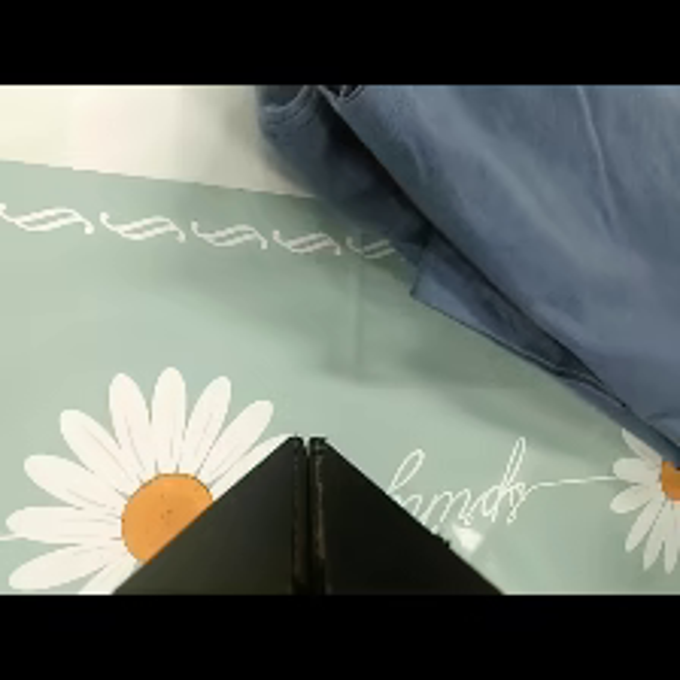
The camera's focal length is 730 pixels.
Find the distance between the surface at (x=514, y=447) and the camera. Round it.
Answer:
37 cm or so.
what depth is the surface at (x=569, y=338) at
Round it.
Answer:
That's 32 cm.
Depth to the surface at (x=547, y=517), please. Round it.
Answer:
It's about 38 cm away.
What's the length of the vector from the surface at (x=186, y=271) to the surface at (x=244, y=329)? Round it.
Answer:
Estimated: 3 cm.
How far away from the viewer does the surface at (x=535, y=119) sit? Round it.
Answer:
Roughly 33 cm from the viewpoint.
